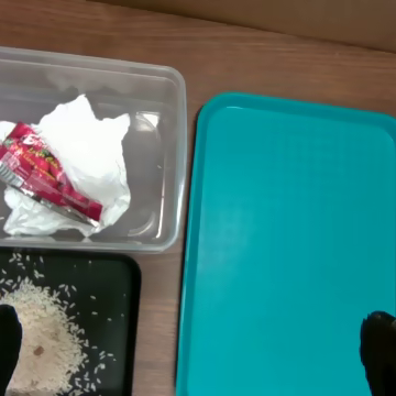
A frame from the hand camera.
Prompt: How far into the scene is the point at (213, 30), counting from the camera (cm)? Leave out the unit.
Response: 49.1

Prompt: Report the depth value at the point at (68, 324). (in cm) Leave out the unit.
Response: 40.7

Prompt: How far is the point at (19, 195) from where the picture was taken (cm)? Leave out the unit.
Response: 39.2

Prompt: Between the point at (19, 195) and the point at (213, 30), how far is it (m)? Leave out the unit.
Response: 0.331

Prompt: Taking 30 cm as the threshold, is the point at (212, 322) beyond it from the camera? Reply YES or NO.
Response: YES

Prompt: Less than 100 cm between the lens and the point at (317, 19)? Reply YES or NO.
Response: YES

